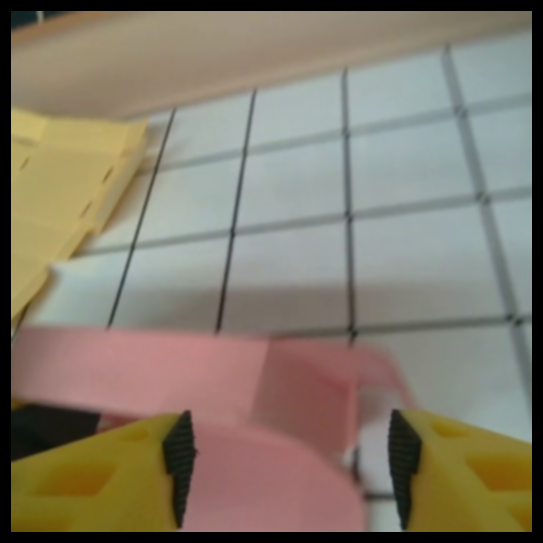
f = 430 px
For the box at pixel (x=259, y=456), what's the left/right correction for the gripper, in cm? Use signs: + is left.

1.6

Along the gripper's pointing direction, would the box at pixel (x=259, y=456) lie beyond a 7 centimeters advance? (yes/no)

yes

